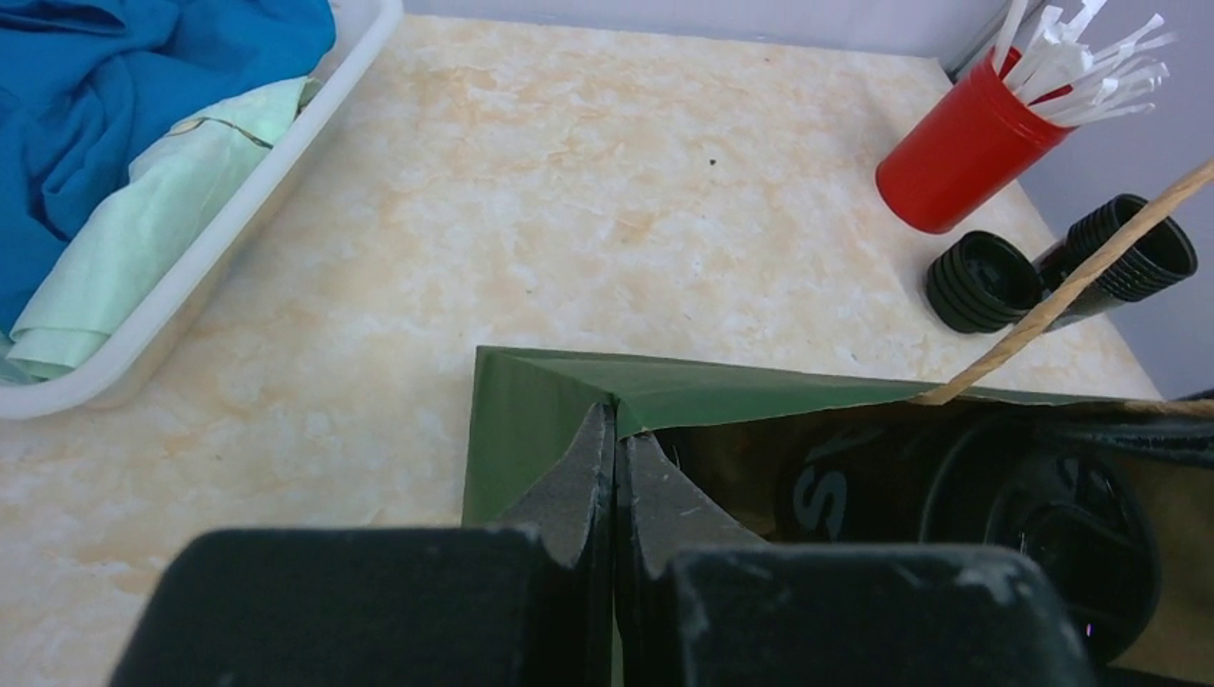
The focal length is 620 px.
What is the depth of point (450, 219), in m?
0.475
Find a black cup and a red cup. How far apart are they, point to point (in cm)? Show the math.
Black cup: at (984, 282), depth ≈ 58.1 cm
Red cup: at (979, 136), depth ≈ 56.2 cm
Offset across the image ≈ 13.3 cm
Depth offset = 58.1 - 56.2 = 1.9 cm
Straight-line distance = √(offset across the image² + depth offset²) = √(13.3² + 1.9²) = 13.4 cm
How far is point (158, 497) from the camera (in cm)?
33.5
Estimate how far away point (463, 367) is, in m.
0.424
